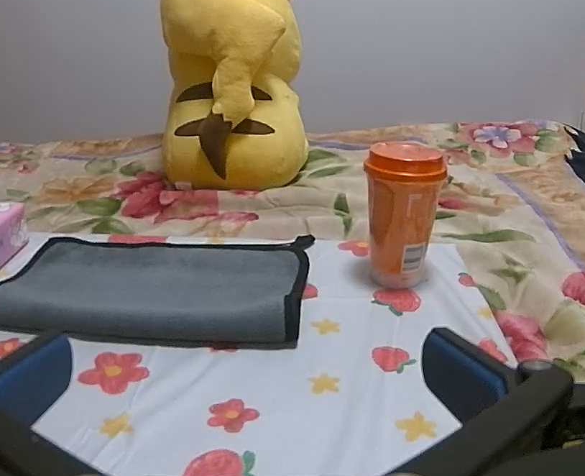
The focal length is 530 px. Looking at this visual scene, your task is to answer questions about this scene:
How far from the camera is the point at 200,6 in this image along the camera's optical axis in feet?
2.42

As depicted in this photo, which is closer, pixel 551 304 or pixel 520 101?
pixel 551 304

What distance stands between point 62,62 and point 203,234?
143.1 cm

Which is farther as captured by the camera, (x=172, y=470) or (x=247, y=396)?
(x=247, y=396)

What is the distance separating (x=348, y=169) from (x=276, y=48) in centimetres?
25.0

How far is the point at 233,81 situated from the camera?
2.497ft

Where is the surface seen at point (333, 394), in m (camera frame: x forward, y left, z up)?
(0.389, -0.032, -0.118)

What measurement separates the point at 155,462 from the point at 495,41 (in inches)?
71.89

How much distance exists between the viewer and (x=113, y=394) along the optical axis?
0.38 m

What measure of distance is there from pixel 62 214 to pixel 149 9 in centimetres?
119.4

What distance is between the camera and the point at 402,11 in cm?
168.7

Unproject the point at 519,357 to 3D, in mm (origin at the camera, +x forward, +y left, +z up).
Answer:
(431, -200, -106)

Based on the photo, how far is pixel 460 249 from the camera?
2.114ft

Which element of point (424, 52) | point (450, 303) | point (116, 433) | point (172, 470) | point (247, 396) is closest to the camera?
point (172, 470)

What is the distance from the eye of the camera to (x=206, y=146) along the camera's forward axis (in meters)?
0.79

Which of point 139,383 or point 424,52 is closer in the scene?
point 139,383

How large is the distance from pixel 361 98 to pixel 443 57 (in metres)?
0.33

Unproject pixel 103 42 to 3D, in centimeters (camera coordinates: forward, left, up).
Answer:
(172.5, 67.1, 69.8)

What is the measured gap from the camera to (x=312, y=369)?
41.6cm

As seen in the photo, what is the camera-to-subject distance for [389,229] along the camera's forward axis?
1.689 feet

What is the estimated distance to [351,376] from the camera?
410 mm

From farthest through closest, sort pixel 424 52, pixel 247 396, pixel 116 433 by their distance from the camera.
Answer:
pixel 424 52
pixel 247 396
pixel 116 433

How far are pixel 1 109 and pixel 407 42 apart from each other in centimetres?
155.8
